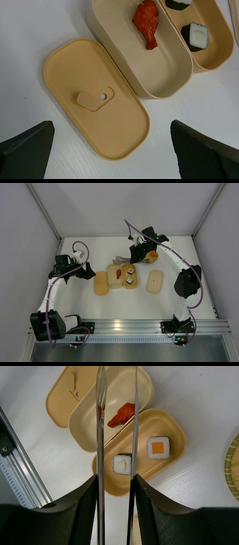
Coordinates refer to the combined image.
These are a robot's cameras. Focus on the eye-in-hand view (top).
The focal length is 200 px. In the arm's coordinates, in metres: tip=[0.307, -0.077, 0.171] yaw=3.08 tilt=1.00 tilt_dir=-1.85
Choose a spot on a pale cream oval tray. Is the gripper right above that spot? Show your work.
Pale cream oval tray: at (166, 65)
Going straight down, the gripper lands at: (78, 122)
Gap right in the picture ≈ 0.150 m
Gap up in the picture ≈ 0.094 m
Picture right, in the arm's axes = (cos(yaw), sin(yaw)) = (cos(3.08), sin(3.08)) = (-0.998, 0.062)
Picture up, in the arm's axes = (-sin(yaw), cos(yaw)) = (-0.062, -0.998)
Move = gap right × picture right + gap up × picture up = 0.150 × (-0.998, 0.062) + 0.094 × (-0.062, -0.998) = (-0.156, -0.085) m
New position = tip + move = (0.307, -0.077) + (-0.156, -0.085) = (0.151, -0.162) m
Length of the move = √((-0.156)² + (-0.085)²) = 0.178 m
Lined up (within 0.02 m)? 0.178 ≥ 0.02, so no
